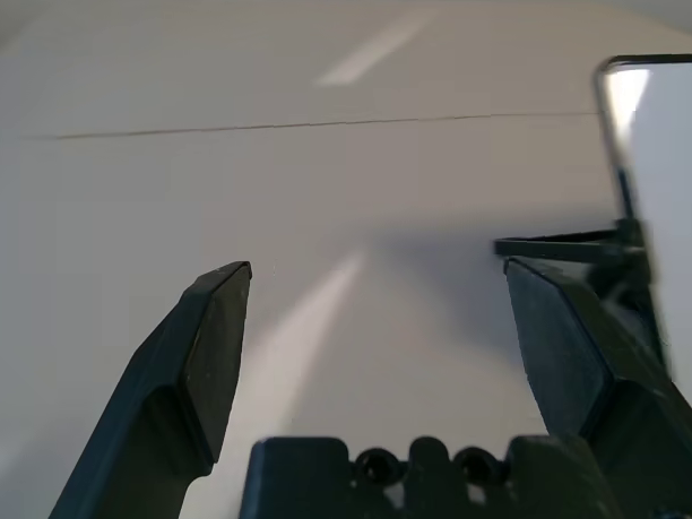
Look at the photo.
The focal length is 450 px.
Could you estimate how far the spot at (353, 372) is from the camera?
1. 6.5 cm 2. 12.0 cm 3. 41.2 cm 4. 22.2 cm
4. 22.2 cm
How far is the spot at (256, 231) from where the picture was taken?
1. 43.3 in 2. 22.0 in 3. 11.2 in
3. 11.2 in
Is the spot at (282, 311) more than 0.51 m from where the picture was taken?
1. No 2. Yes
1. No
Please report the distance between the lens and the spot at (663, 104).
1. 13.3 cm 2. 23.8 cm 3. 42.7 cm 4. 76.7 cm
2. 23.8 cm
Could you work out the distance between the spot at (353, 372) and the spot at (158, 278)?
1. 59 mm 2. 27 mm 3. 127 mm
3. 127 mm
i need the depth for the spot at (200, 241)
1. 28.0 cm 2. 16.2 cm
1. 28.0 cm
